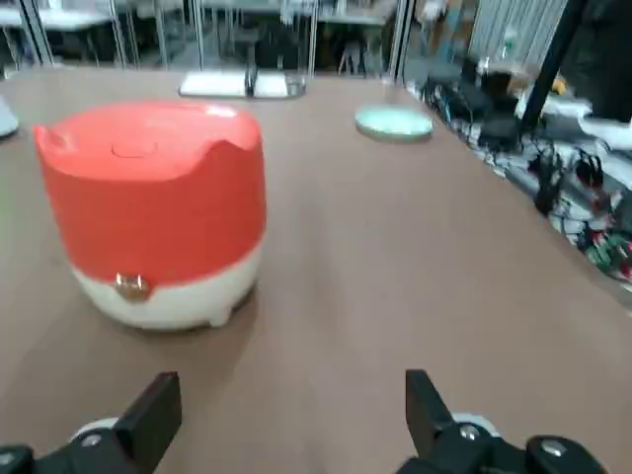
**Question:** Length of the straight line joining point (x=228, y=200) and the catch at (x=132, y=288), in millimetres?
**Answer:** About 102mm.

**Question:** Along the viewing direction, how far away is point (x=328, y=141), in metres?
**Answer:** About 0.770m.

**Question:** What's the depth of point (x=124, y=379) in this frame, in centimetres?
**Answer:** About 31.3cm.

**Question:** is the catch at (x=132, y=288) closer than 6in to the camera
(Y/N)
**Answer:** N.

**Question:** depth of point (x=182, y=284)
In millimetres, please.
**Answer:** About 308mm.

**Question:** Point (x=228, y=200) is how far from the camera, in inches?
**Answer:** About 11.6in.

